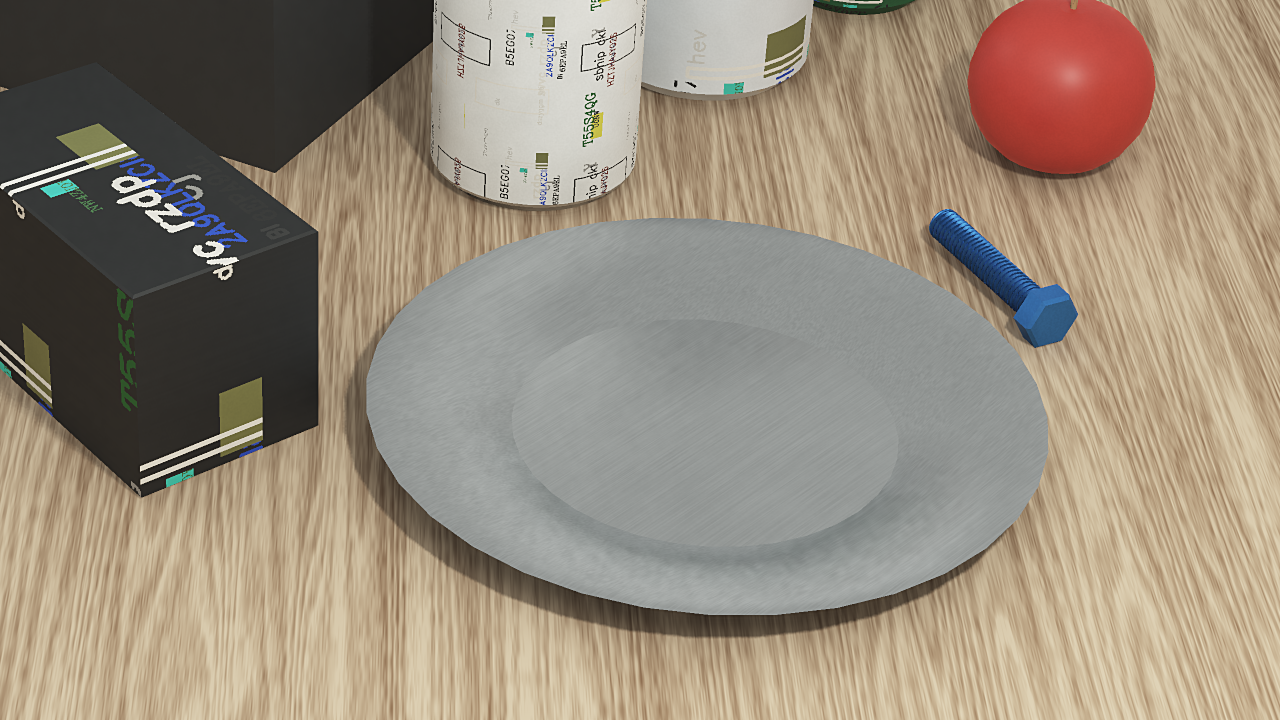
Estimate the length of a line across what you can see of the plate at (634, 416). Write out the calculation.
Physical span ≈ 21.3 cm
Opposite edges: (368, 416), (1046, 416)
Apparent span = 1046 − 368 = 678 px
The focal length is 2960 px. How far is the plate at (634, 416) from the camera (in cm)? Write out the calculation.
Depth = focal length × physical span / apparent span = 2960 × 21.3 / 678 = 93.0 cm
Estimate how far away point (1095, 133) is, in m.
1.055
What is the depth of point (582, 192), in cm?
104.1
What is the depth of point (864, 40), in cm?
116.5
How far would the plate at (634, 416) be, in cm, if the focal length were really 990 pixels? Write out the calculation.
Depth = focal length × physical span / apparent span = 990 × 21.3 / 678 = 31.1 cm
